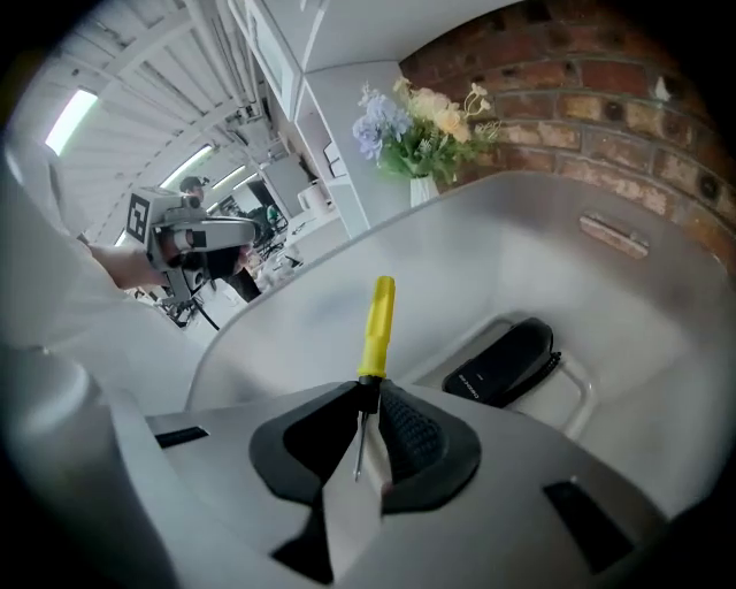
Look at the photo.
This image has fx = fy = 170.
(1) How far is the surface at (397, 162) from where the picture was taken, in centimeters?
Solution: 28.1 centimeters
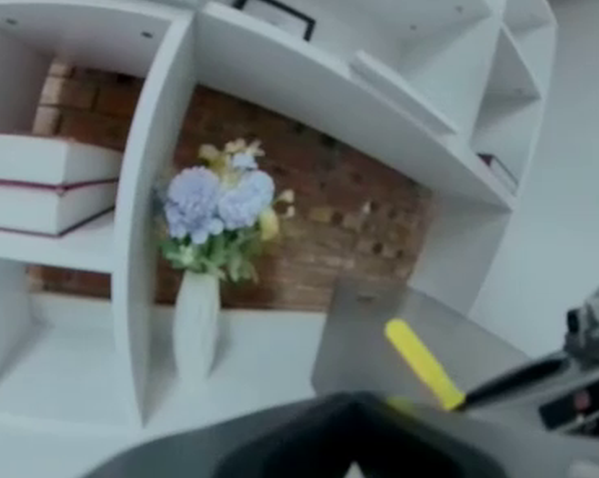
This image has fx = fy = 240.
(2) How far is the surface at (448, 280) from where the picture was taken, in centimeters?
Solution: 59.9 centimeters
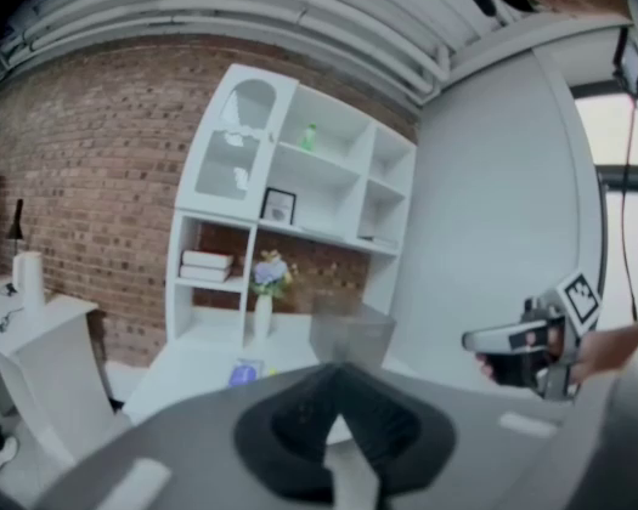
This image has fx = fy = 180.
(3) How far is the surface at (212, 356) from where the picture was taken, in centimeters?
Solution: 56.7 centimeters
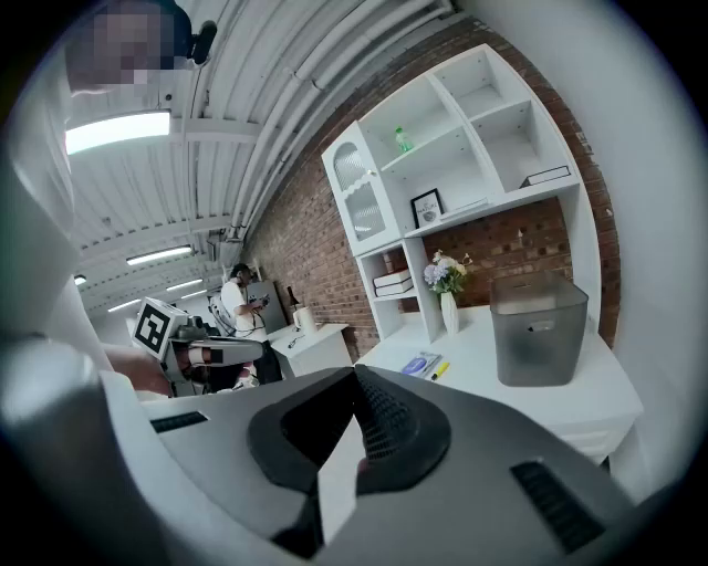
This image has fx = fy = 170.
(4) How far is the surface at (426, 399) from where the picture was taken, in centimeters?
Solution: 6.4 centimeters
